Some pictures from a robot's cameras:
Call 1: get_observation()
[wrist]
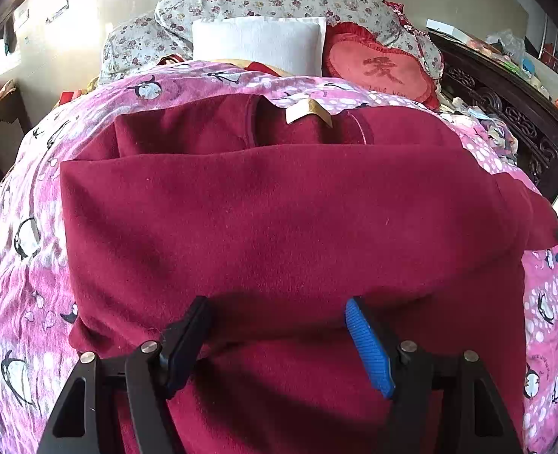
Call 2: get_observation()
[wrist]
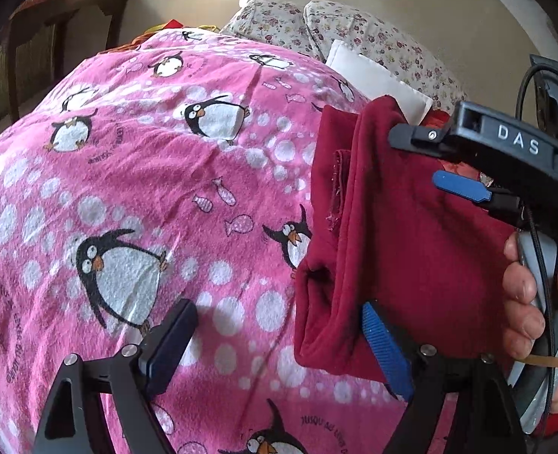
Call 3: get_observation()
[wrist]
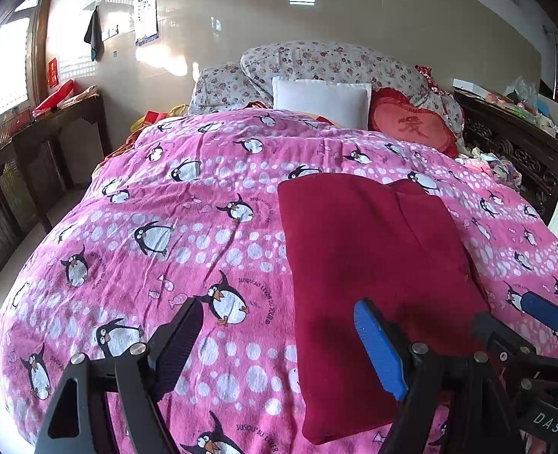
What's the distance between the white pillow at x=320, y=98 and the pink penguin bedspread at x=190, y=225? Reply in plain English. Just about 0.751 metres.
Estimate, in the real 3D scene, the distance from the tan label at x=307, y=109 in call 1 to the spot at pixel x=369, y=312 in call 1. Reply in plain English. Around 0.157 metres, point to point.
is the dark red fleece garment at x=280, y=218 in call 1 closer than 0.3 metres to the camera Yep
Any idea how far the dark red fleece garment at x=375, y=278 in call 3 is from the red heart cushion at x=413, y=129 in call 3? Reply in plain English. It comes to 0.867 metres.
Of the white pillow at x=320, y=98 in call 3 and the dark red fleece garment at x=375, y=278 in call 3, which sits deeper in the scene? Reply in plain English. The white pillow is farther.
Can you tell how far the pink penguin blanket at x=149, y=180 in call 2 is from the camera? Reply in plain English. Approximately 0.124 metres.
